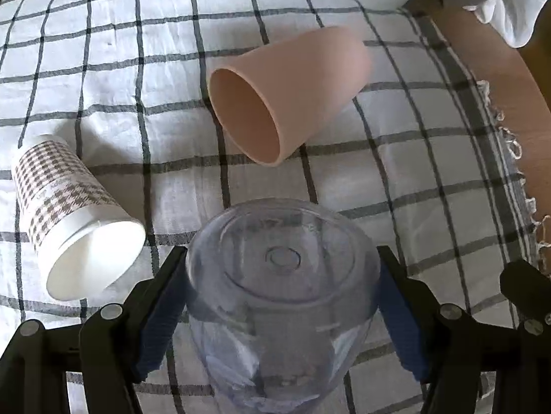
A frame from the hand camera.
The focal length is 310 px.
- Suppose the camera were aimed squarely at the pink cup at pixel (274, 95). Which way, left or right, should it pan to center the houndstooth paper cup at pixel (64, 215)?
1) left 2) right
- 1
- If the robot must leave behind whichever item appears nearer the top of the photo, which of the houndstooth paper cup at pixel (64, 215) or the pink cup at pixel (274, 95) does it take?
1) the pink cup 2) the houndstooth paper cup
- 2
- If you widened the canvas to add room next to the pink cup at pixel (274, 95) on the side away from the houndstooth paper cup at pixel (64, 215), which edge would you extend, left or right?
1) left 2) right
- 2
- In OpenGL-style texture coordinates with v = 0 at the bottom of the image, which has the greater v, the houndstooth paper cup at pixel (64, 215) or the pink cup at pixel (274, 95)?
1) the pink cup 2) the houndstooth paper cup
- 1
